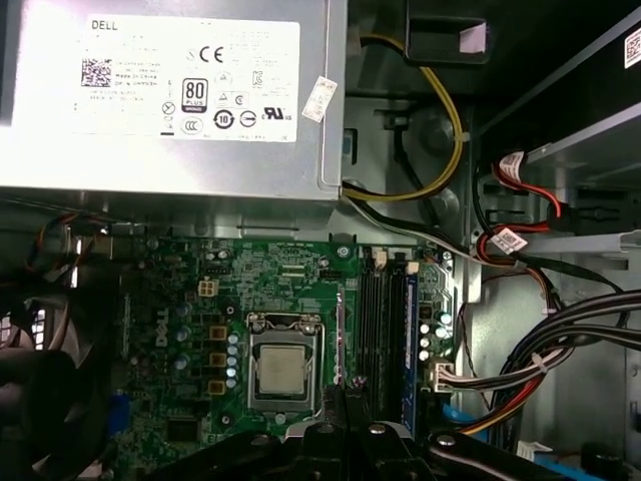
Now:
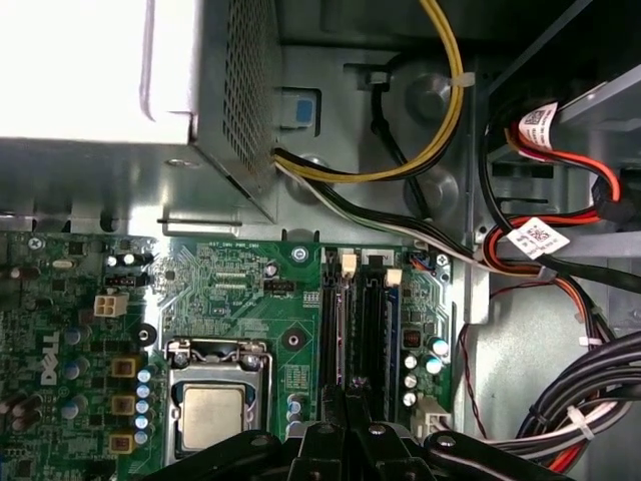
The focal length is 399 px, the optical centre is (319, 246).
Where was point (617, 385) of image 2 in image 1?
[565, 337]
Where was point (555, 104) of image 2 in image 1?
[522, 152]
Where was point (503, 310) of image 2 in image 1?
[492, 292]
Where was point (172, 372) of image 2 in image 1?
[252, 336]
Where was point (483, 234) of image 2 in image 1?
[476, 237]
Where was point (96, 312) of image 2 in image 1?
[200, 292]
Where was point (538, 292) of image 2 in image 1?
[517, 279]
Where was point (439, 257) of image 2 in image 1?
[444, 253]
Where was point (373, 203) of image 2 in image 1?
[396, 213]
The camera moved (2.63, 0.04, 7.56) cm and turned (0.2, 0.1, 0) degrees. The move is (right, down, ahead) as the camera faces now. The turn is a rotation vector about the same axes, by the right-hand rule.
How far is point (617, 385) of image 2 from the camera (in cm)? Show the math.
In image 1: (565, 337)
Lens distortion: small
Corrected for the turn = (565, 337) rotated by (-0.2, -0.1, 0) degrees = (564, 338)
Parallax in x = 564 − 617 = -53 px
Pixels from centre = 564 − 319 = 245 px
Depth = (focal length × move right − pixels from centre × move ahead) / parallax = (399 × 2.63 − 245 × 7.56) / (-53) = (1049.37 − 1852.2) / (-53) = -802.83 / (-53) = 15.1 cm
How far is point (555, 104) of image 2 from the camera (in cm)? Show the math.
In image 1: (522, 152)
Lens distortion: small
Corrected for the turn = (522, 152) rotated by (-0.2, -0.1, 0) degrees = (521, 154)
Parallax in y = 154 − 104 = 50 px
Pixels from centre = 154 − 246 = -92 px
Depth = (focal length × move down − pixels from centre × move ahead) / parallax = (399 × 0.04 − (-92) × 7.56) / 50 = (15.96 − (-695.52)) / 50 = 711.48 / 50 = 14.2 cm
